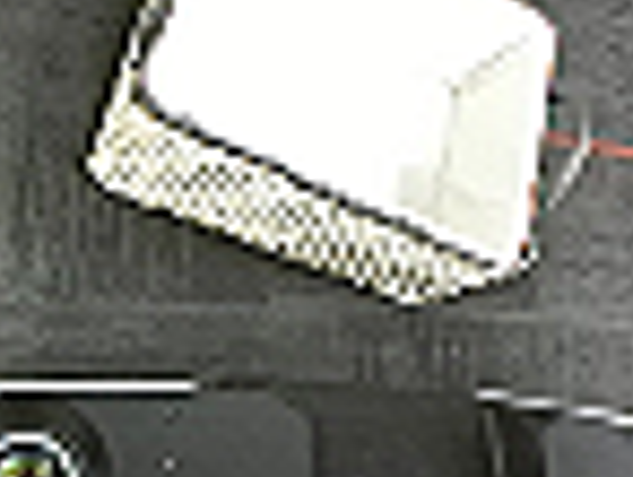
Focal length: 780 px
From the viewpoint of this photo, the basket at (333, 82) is 86.8 cm away.
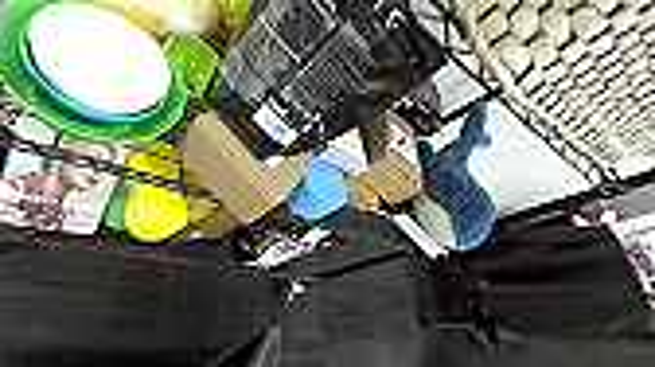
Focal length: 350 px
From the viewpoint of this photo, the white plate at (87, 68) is 39.1 cm away.
